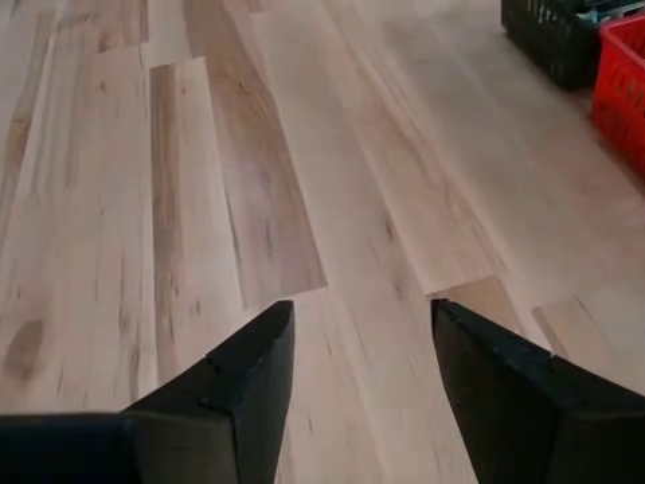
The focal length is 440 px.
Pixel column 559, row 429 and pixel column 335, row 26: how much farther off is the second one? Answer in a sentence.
Pixel column 335, row 26 sits deeper in the scene than pixel column 559, row 429, by 29.7 cm.
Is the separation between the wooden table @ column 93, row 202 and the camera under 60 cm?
yes
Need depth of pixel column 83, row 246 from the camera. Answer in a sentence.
In camera coordinates, pixel column 83, row 246 has a depth of 25.1 cm.
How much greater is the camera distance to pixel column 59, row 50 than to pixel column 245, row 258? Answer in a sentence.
The front-to-back separation from pixel column 245, row 258 back to pixel column 59, row 50 is 13.8 cm.
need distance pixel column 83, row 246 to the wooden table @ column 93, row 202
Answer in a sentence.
The direct distance between pixel column 83, row 246 and the wooden table @ column 93, row 202 works out to 3.3 cm.
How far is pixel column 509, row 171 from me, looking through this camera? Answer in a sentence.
From where the picture was taken, pixel column 509, row 171 is about 25.2 cm away.
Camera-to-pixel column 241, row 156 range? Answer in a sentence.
Measured from the camera, pixel column 241, row 156 is 28.0 cm away.
